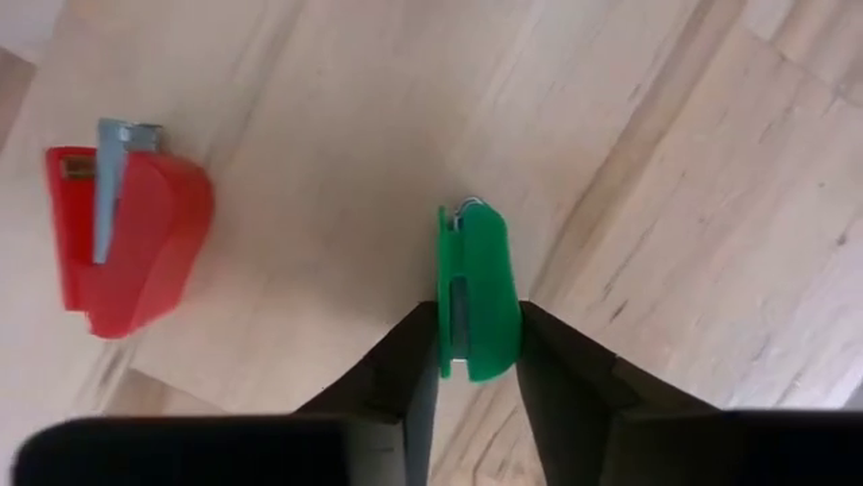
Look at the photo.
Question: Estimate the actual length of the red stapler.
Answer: My estimate is 4.5 cm.

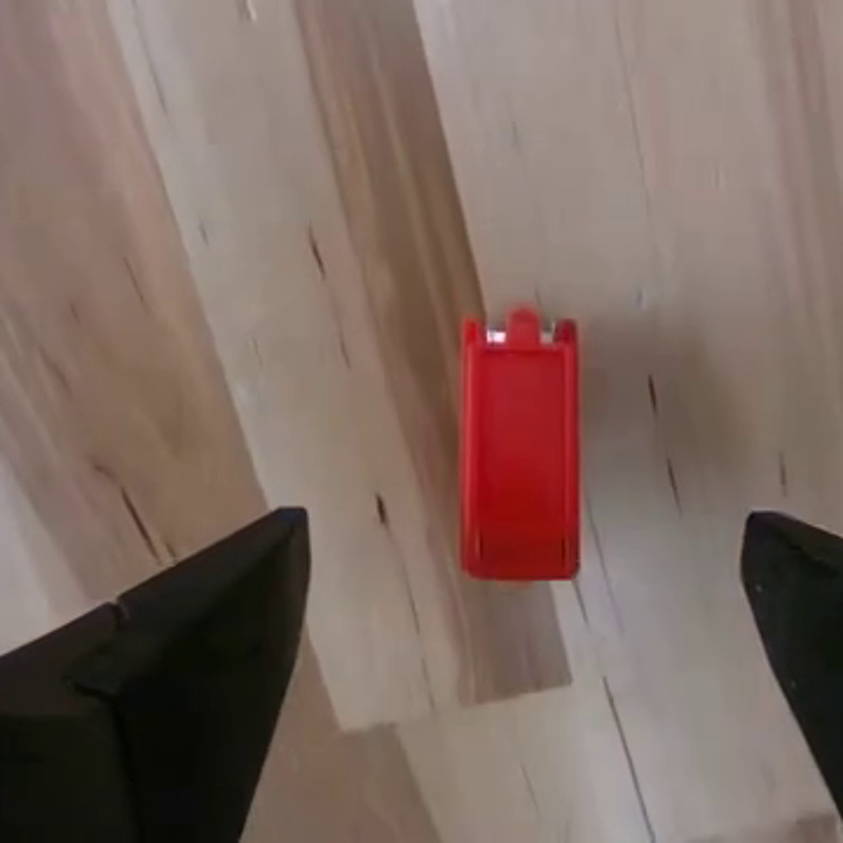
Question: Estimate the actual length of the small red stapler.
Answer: My estimate is 3.9 cm.

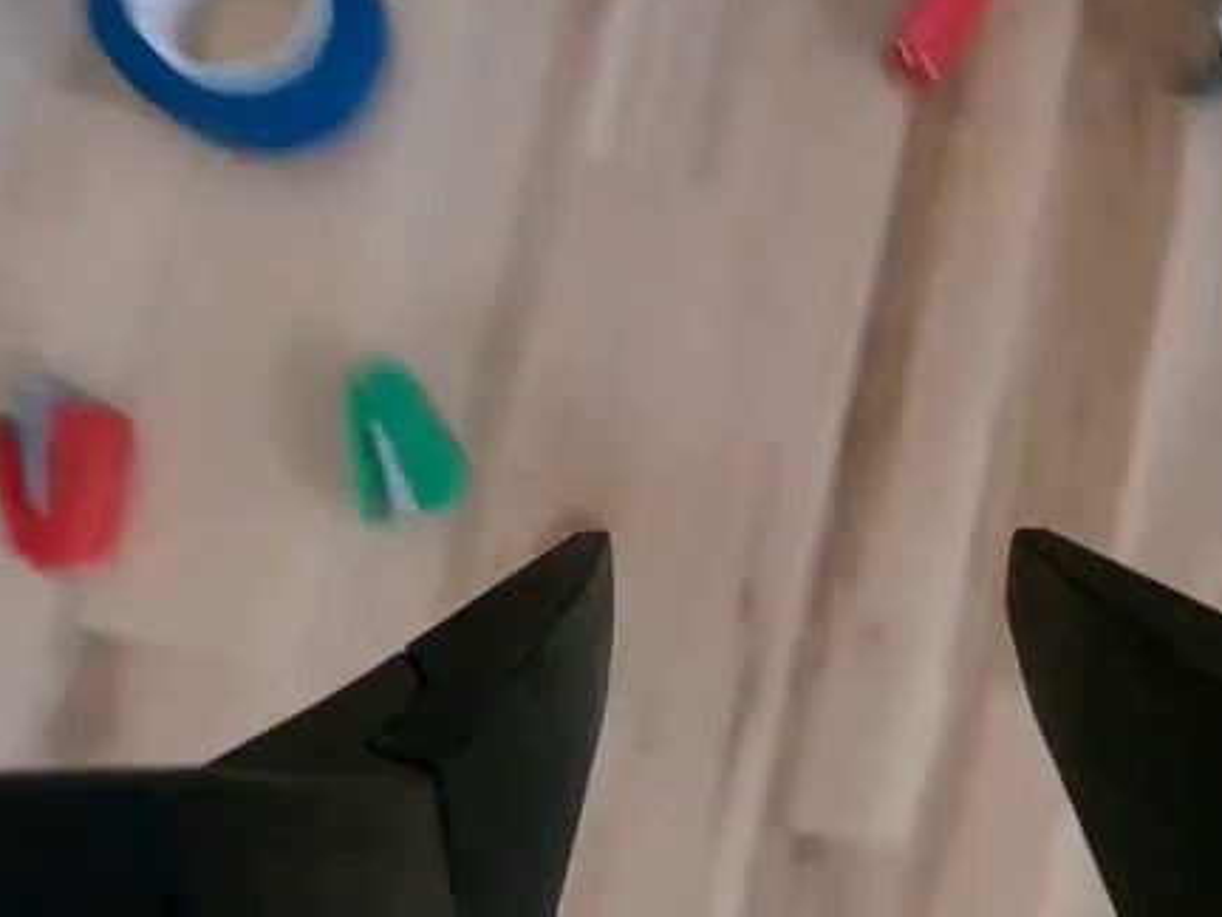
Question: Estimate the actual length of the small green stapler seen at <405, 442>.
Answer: My estimate is 3.8 cm.

